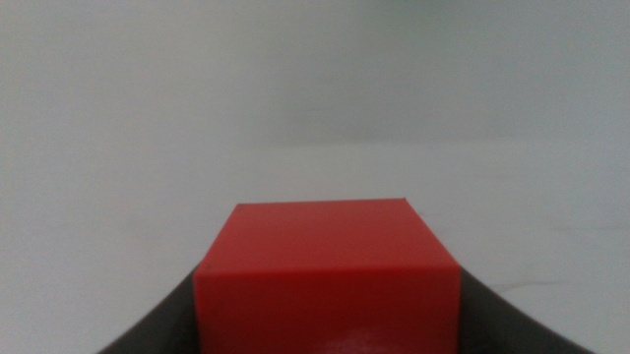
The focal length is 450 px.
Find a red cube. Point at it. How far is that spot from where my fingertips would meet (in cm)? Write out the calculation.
Where the fingertips would meet: pixel (329, 293), depth ≈ 11.9 cm
Red cube: pixel (327, 275), depth ≈ 9.9 cm
Ahead = object depth − fingertip depth = 9.9 − 11.9 = -2.0 cm
Right of the fingertips ≈ -0.1 cm
Down from the fingertips ≈ -0.9 cm
Distance = √(ahead² + right² + down²) = √((-2.0)² + (-0.1)² + (-0.9)²) = 2.2 cm
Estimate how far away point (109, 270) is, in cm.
19.8
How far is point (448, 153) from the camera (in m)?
0.200
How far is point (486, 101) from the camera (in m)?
0.200
